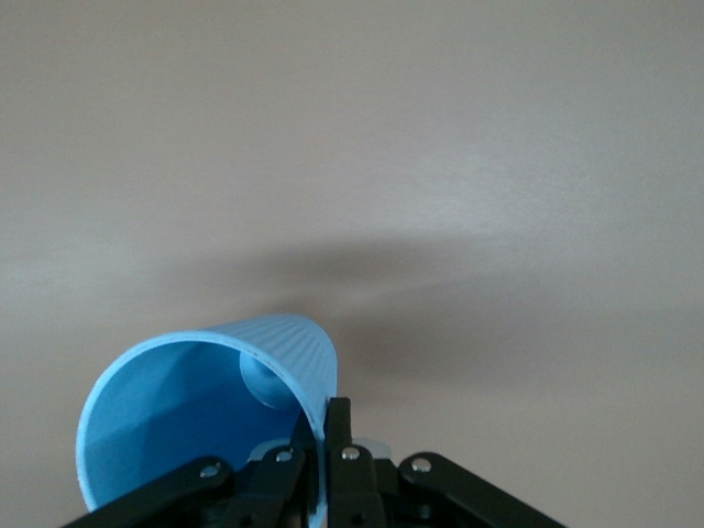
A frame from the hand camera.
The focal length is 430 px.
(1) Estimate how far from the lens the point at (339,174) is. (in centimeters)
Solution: That's 29.6 centimeters.
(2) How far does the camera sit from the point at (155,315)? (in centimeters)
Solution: Close to 32.0 centimeters.
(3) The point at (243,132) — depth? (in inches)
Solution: It's 11.9 inches away.
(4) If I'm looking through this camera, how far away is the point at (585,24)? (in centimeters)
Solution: I'd estimate 26.9 centimeters.
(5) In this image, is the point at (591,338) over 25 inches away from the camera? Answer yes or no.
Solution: No.
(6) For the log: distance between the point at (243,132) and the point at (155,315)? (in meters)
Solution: They're about 0.151 meters apart.
